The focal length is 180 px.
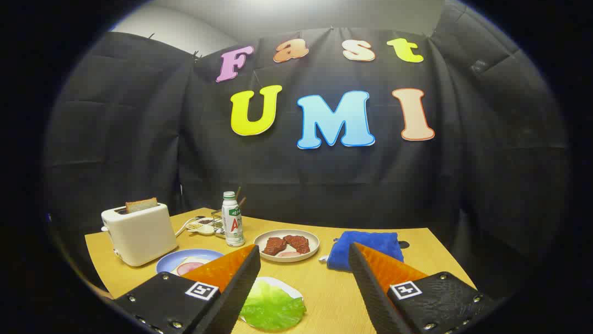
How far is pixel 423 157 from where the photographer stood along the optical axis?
0.546 meters

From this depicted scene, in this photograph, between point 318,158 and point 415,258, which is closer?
point 415,258

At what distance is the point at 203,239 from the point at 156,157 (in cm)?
71.4

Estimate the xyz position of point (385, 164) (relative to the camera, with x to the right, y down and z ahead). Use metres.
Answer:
(0.326, -0.013, 0.594)

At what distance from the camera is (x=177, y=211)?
890 millimetres

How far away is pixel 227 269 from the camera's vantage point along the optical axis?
8.5cm

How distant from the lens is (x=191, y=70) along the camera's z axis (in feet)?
2.845

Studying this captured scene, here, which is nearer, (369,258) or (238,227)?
(369,258)

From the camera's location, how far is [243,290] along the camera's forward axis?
78 millimetres

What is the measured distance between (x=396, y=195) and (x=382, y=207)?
0.075m

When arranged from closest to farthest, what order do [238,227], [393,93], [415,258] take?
1. [415,258]
2. [238,227]
3. [393,93]

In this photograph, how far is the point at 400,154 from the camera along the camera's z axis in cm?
57.9

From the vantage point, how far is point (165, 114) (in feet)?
2.603

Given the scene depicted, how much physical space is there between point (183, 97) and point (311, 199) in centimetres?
104.6

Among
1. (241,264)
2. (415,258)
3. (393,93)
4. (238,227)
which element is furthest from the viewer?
(393,93)

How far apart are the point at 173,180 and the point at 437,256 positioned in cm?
126.1

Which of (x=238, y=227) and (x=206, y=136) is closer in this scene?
(x=238, y=227)

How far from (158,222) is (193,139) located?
0.683 meters

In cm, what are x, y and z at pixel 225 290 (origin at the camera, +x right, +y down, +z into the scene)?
(-3.6, 6.9, 6.1)

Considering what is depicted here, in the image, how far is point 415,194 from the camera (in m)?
0.559

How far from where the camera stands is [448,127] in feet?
1.598

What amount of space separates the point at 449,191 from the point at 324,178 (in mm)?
537

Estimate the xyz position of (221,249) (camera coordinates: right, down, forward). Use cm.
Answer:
(-20.5, 25.0, 39.7)
